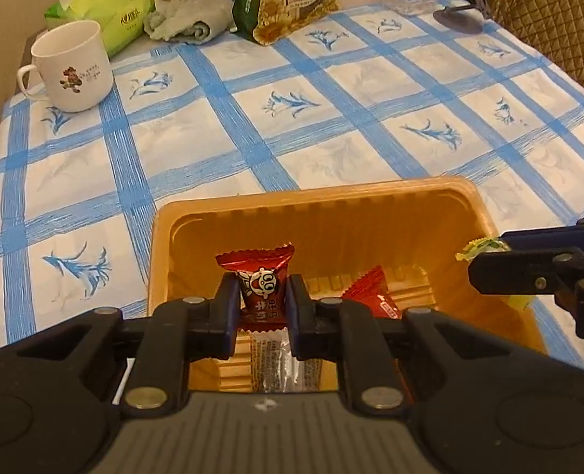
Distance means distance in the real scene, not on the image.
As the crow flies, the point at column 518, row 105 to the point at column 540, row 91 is 7.1 cm.
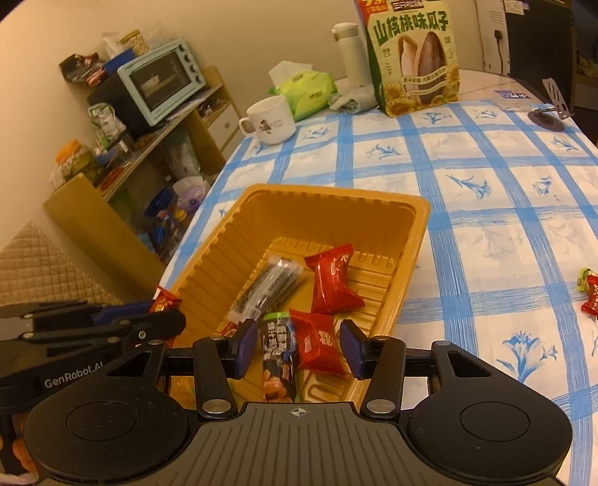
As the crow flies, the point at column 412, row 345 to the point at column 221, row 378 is 19.5 cm.
